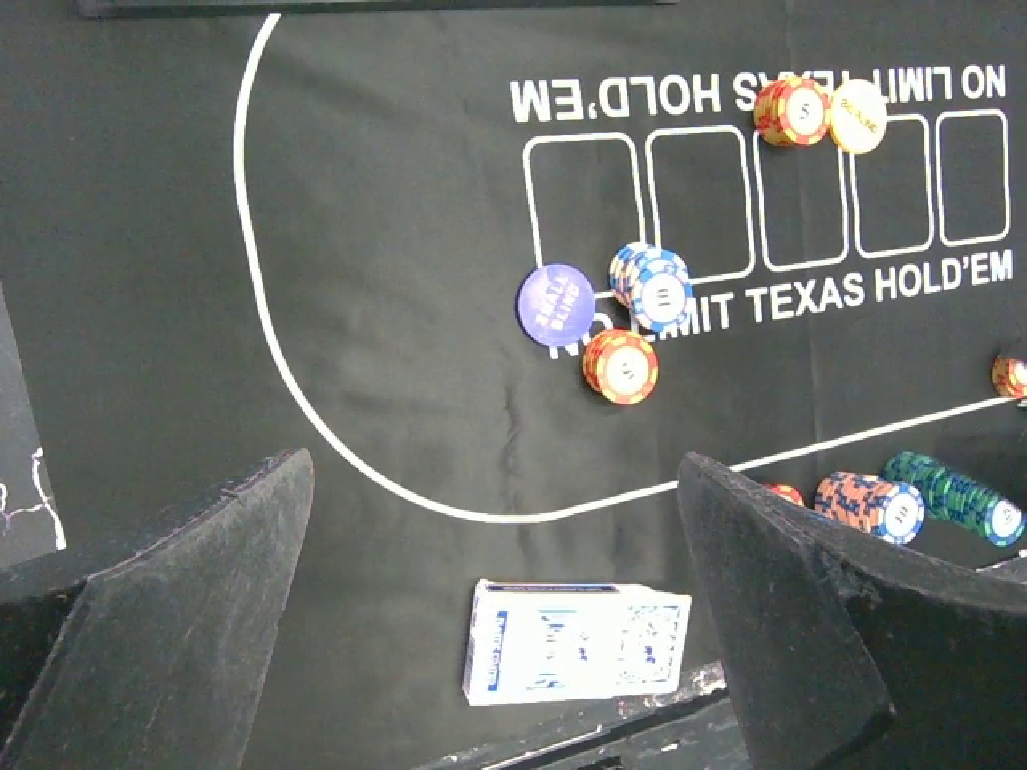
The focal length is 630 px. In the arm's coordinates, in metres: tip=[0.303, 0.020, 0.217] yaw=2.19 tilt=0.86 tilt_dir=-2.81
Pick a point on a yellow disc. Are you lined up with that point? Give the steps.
Yellow disc: at (857, 103)
Spot straight below the gripper: (378, 400)
Offset right in the picture ≈ 0.314 m
Offset up in the picture ≈ 0.195 m
Picture right, in the arm's axes = (cos(yaw), sin(yaw)) = (cos(2.19), sin(2.19)) = (-0.580, 0.814)
Picture up, in the arm's axes = (-sin(yaw), cos(yaw)) = (-0.814, -0.580)
Move = offset right × picture right + offset up × picture up = 0.314 × (-0.580, 0.814) + 0.195 × (-0.814, -0.580) = (-0.341, 0.142) m
New position = tip + move = (0.303, 0.020) + (-0.341, 0.142) = (-0.038, 0.162) m
Distance to move = √((-0.341)² + 0.142²) = 0.369 m
Lined up (within 0.02 m)? 0.369 ≥ 0.02, so no
